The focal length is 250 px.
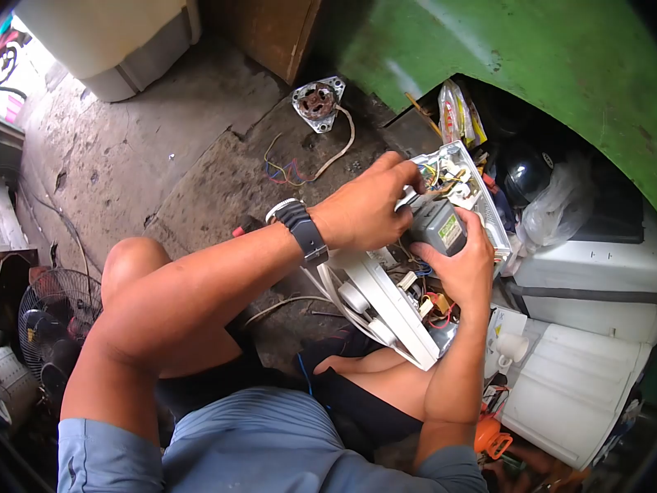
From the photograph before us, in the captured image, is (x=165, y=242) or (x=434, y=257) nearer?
(x=434, y=257)

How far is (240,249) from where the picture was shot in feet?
0.667

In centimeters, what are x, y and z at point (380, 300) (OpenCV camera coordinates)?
(6.5, 6.6, 30.4)

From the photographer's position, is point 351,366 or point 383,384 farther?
point 351,366

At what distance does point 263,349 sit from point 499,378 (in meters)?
0.869

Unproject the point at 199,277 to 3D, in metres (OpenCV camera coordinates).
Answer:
(-0.104, 0.025, 0.183)

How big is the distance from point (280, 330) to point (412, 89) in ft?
2.520

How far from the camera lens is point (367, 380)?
0.494m

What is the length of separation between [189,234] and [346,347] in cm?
57.1

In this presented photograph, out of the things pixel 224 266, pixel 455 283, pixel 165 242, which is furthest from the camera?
pixel 165 242

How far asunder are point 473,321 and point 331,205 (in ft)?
0.804

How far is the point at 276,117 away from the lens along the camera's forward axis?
69.4 cm

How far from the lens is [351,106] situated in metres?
0.753

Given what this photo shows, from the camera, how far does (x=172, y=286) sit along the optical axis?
174mm

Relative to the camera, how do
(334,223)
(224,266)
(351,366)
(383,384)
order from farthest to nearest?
(351,366) → (383,384) → (334,223) → (224,266)

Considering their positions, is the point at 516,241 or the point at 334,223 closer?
the point at 334,223

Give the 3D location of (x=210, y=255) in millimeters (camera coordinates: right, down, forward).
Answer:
(-100, 8, 198)

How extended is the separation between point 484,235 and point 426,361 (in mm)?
203

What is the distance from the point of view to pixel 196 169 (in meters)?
0.629

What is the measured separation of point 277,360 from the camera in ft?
2.392

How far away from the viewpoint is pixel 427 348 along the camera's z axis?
0.333 metres

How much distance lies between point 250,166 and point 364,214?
0.559 meters

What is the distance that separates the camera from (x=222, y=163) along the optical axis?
0.657 meters
